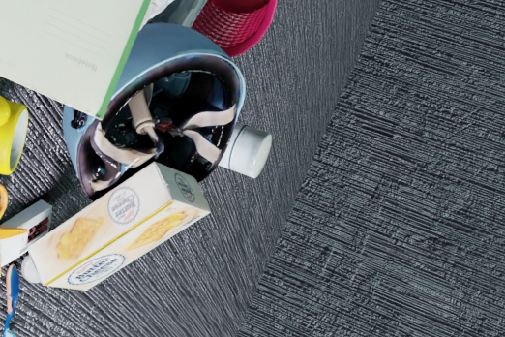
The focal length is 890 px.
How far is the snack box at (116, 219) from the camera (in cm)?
110.6
